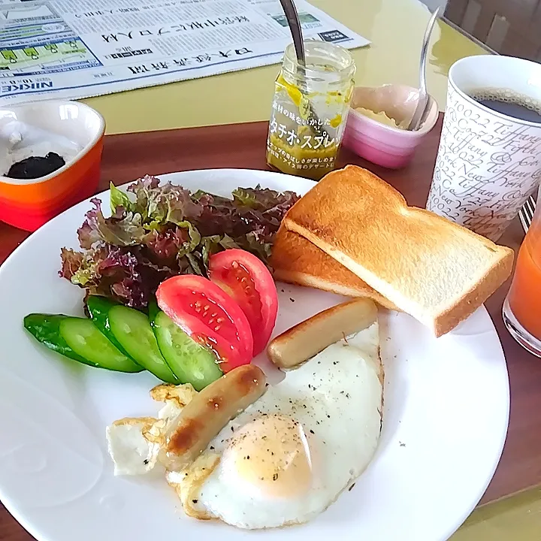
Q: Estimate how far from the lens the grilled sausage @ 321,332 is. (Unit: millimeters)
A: 524 mm.
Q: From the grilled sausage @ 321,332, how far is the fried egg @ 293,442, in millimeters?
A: 72 mm.
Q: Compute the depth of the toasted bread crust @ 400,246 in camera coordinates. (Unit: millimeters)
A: 570 mm.
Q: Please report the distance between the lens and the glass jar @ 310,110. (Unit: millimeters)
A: 624 mm.
